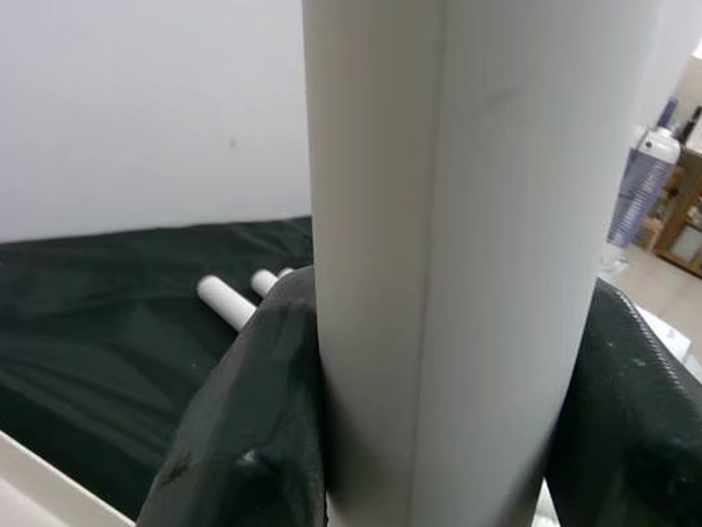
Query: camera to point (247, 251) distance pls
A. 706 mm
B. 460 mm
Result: A.
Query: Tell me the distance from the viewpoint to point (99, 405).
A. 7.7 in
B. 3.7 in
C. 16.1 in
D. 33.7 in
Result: C.
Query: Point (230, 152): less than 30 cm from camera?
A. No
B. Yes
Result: A.
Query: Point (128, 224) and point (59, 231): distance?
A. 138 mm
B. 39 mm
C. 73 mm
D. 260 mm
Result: C.
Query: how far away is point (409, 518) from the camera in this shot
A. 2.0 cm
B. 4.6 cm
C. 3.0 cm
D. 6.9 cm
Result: D.
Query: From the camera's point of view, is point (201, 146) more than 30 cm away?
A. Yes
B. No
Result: A.
